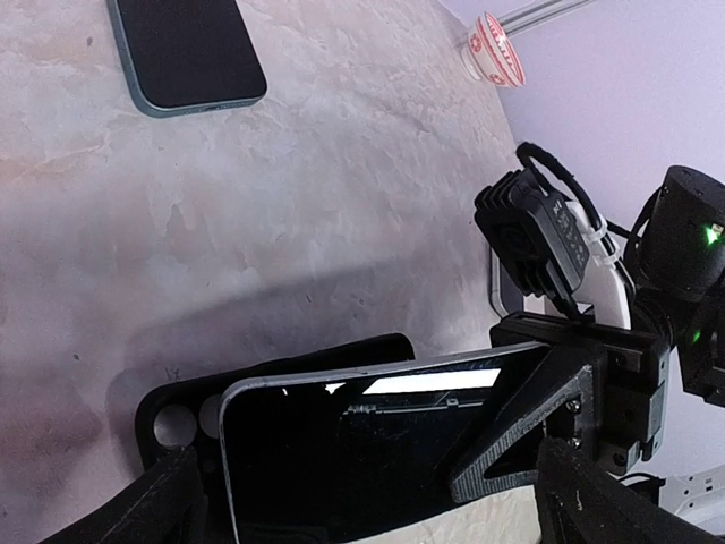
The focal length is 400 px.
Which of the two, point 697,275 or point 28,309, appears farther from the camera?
point 697,275

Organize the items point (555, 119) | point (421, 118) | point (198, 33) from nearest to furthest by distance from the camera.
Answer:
point (198, 33) → point (421, 118) → point (555, 119)

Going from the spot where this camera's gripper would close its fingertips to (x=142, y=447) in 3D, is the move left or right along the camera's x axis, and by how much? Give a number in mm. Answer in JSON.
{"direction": "left", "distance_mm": 74}

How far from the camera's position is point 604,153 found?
21.54 inches

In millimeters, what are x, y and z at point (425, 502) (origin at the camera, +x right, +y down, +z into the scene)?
(24, 90, 139)

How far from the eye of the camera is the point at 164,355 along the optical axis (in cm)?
12.6

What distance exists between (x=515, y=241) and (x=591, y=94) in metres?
0.58

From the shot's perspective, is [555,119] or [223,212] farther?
[555,119]

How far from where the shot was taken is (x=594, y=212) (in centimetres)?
14.7

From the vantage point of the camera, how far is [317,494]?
12.1cm

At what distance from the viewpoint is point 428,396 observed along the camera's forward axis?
5.40 inches

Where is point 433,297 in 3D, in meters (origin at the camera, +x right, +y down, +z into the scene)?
(0.048, 0.017, 0.271)

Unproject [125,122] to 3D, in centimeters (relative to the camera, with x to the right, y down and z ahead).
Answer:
(-9.2, -5.8, 12.8)

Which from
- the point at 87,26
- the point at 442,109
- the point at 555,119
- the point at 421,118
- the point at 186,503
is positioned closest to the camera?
the point at 186,503

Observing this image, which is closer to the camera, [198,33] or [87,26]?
[87,26]

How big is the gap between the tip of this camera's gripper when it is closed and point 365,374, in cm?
3.8

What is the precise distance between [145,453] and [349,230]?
150 mm

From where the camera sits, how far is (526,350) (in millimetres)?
159

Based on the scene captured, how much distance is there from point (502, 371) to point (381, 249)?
0.357ft

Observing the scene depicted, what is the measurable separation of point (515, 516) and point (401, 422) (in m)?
0.29

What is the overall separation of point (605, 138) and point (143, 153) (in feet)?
2.14

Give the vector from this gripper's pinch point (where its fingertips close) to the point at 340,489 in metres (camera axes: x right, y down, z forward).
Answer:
(-0.009, 0.024, 0.030)

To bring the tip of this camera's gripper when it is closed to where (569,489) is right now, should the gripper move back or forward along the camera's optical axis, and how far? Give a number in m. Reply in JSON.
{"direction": "back", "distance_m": 0.019}

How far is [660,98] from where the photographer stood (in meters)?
0.47

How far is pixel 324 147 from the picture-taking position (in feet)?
0.71

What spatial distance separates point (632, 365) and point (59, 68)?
26.4 centimetres

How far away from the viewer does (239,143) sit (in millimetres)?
171
